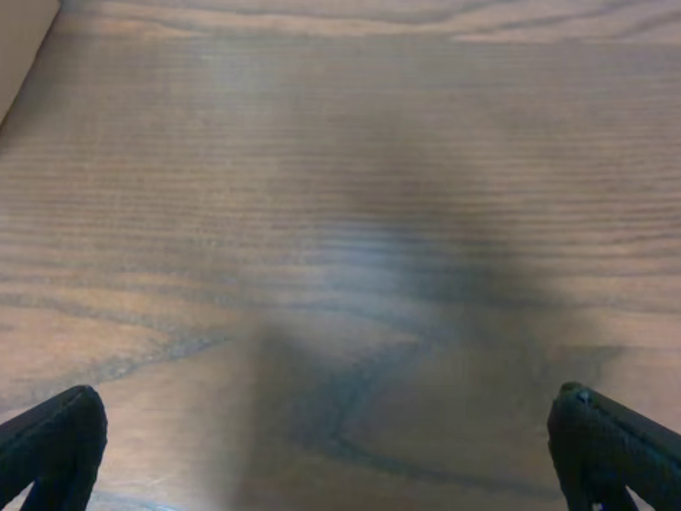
<question>Where along the depth axis is the surface at column 558, row 121, counting from the camera? (Unit: m) Answer in JSON.</question>
<answer>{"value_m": 0.241}</answer>
<question>is the camera less than 0.34 m away from the surface at column 92, row 183
Answer in JSON.</question>
<answer>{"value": true}</answer>
<question>The surface at column 24, row 283 is how far from the camera? (Unit: m) Answer in JSON.</question>
<answer>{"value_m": 0.190}</answer>
<question>Check which of the surface at column 51, row 335 and the surface at column 74, row 161 is farther from the camera. Answer in JSON.</question>
<answer>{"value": "surface at column 74, row 161"}</answer>
<question>Can you estimate how far the surface at column 92, row 183 is from the surface at column 24, row 283? (Unit: m) Answer in JSON.</question>
<answer>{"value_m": 0.055}</answer>
<question>Camera distance of the surface at column 260, row 439? (Unit: m) Answer in JSON.</question>
<answer>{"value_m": 0.166}</answer>
<question>How far is the surface at column 0, row 31 from me, looking through this camera? (Unit: m) Answer in JSON.</question>
<answer>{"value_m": 0.222}</answer>
